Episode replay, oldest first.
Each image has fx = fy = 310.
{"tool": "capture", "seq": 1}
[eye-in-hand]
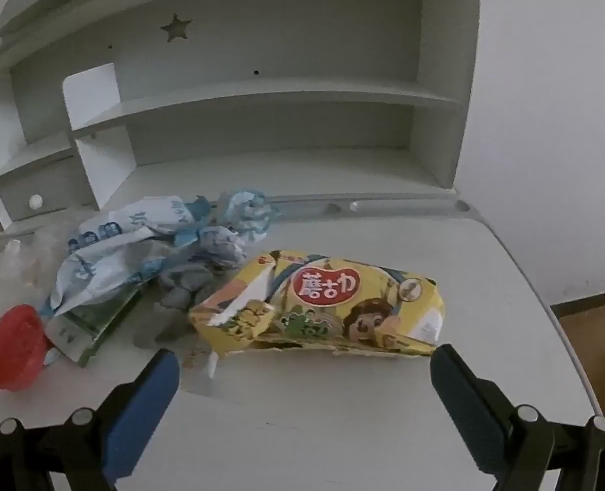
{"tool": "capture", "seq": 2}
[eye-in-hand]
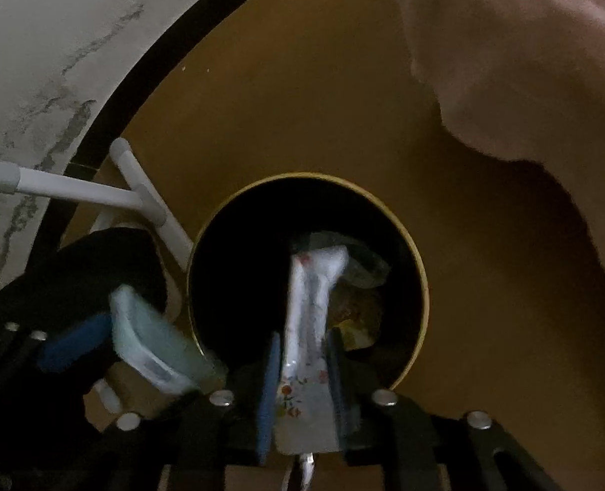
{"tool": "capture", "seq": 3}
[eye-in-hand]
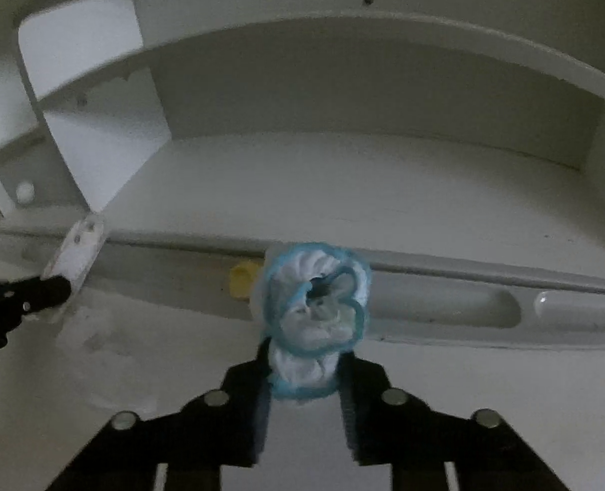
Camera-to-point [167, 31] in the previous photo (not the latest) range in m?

0.609

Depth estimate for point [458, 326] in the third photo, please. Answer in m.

0.123

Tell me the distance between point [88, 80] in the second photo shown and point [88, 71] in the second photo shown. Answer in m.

0.028

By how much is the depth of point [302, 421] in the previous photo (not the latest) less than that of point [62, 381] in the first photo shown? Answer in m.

0.073

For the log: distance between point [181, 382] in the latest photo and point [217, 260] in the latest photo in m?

0.072

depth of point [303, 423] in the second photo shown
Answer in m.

0.101

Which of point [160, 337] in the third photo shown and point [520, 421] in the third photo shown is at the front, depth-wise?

point [520, 421] in the third photo shown

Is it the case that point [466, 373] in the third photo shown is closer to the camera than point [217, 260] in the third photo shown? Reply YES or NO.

YES

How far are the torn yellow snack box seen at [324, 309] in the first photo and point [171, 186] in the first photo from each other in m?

0.315

